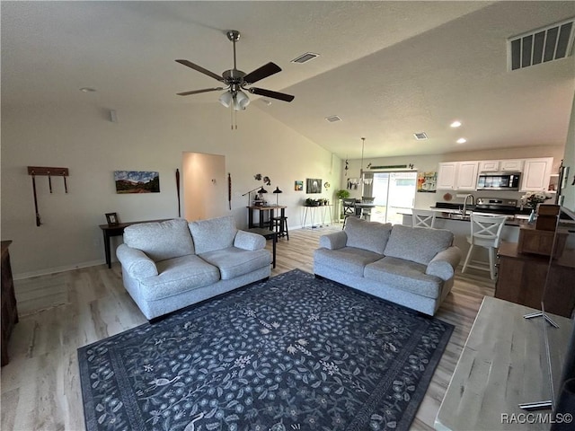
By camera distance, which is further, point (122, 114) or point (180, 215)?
point (180, 215)

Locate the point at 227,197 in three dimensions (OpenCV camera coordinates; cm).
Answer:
(-152, -47, 601)

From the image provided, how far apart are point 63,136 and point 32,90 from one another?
0.83 m

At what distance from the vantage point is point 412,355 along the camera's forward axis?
6.84 ft

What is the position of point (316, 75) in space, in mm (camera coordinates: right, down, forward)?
(517, -2473, 4176)

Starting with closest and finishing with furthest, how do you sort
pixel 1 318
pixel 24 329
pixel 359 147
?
pixel 1 318 < pixel 24 329 < pixel 359 147

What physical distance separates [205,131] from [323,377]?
5.21 metres

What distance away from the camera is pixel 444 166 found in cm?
659

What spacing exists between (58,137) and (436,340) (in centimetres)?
578

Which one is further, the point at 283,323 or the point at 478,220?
the point at 478,220

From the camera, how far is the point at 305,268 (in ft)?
13.6

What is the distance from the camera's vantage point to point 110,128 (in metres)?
4.18

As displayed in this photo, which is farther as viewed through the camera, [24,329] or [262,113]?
[262,113]

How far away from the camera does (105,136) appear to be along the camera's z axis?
4145mm

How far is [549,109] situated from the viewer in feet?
13.1

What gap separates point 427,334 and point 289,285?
1.72 meters

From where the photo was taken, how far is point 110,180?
4277 millimetres

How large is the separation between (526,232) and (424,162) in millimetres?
5255

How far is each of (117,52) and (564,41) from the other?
4.92 m

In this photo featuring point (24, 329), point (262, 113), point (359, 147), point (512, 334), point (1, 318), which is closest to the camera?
point (512, 334)

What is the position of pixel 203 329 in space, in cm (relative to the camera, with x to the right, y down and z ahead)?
(-85, 115, 239)

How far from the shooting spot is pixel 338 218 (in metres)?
9.81

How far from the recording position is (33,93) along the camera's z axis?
3.16m
